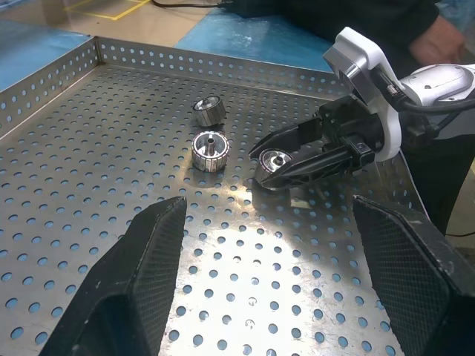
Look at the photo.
Q: gripper aperture needed for the shiny ribbed metal roller at (210, 146)?
A: About 3.3 cm.
Q: what is distance of the shiny ribbed metal roller at (210, 146) to the camera
A: About 27.1 cm.
